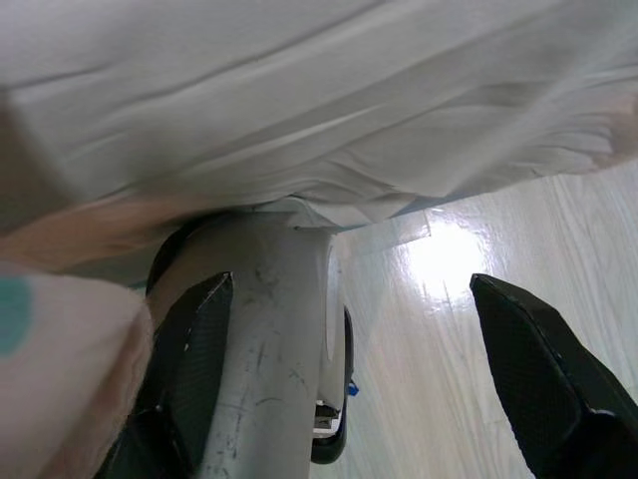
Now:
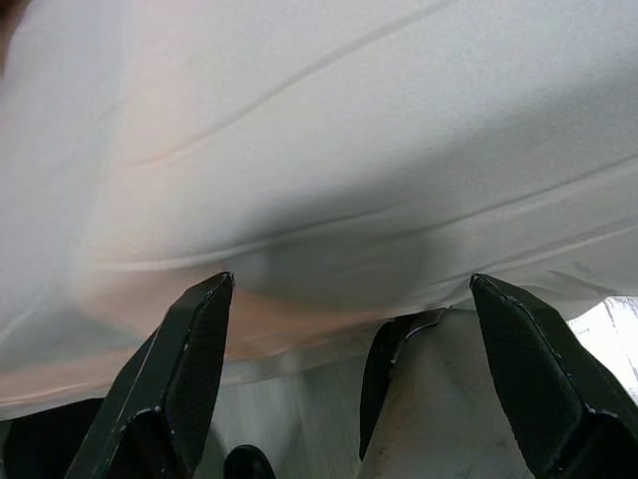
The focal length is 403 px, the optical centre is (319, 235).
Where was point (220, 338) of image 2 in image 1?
on the gripper
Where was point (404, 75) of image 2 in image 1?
out of view
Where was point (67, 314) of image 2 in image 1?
out of view
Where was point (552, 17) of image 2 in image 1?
out of view
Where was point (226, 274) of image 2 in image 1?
on the gripper
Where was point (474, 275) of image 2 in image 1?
on the gripper
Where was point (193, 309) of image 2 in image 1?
on the gripper
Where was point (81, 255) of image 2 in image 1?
out of view
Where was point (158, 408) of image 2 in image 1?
on the gripper
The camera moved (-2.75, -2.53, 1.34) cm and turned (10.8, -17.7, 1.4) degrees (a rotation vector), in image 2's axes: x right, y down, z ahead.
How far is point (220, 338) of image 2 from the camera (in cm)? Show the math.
In image 1: it moves with the camera, so can't triangulate
Estimated depth ≈ 9.9 cm
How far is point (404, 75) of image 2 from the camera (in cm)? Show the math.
In image 1: out of view, so can't triangulate
Estimated depth ≈ 8.3 cm
